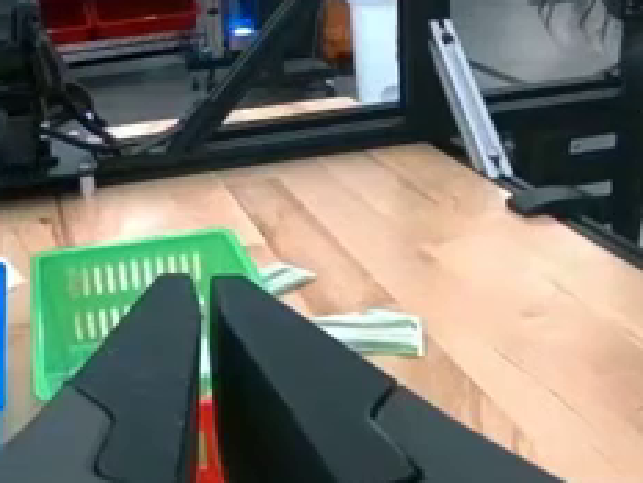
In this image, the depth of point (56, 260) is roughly 46.8 cm.
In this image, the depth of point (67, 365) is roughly 43.8 cm.
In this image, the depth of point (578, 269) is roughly 57.6 cm.
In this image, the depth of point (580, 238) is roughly 61.9 cm.
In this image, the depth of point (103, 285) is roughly 48.1 cm.
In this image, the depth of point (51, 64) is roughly 70.0 cm.
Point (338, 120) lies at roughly 81.6 cm from the camera.
